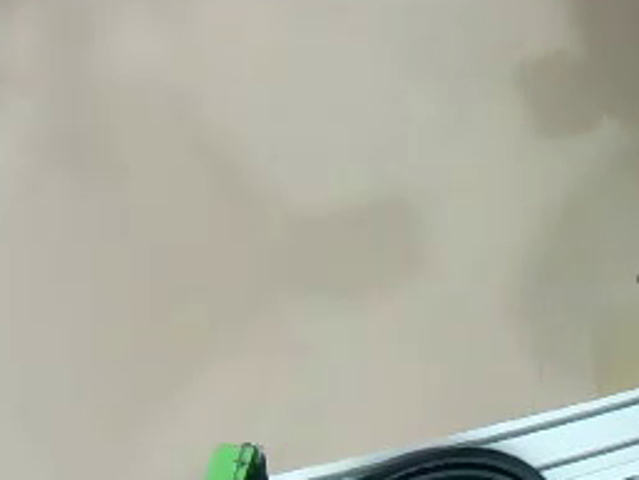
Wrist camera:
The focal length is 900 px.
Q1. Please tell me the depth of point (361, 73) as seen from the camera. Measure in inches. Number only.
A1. 12.8

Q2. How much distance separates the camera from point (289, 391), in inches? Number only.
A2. 14.0

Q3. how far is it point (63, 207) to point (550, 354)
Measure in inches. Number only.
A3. 8.0

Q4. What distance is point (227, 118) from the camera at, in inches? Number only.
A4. 12.8

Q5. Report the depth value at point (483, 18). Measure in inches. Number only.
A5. 12.7

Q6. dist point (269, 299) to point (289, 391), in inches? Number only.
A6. 1.6

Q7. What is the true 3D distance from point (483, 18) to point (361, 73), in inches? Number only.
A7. 2.0

